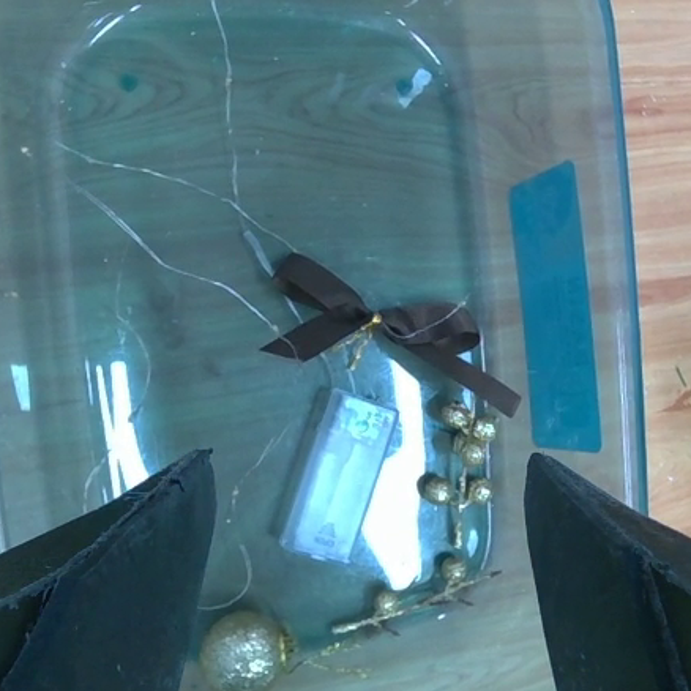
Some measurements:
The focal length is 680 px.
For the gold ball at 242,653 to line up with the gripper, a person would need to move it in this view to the right.
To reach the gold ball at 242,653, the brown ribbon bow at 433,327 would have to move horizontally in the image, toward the left.
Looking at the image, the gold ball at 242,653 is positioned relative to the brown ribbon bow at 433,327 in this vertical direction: down.
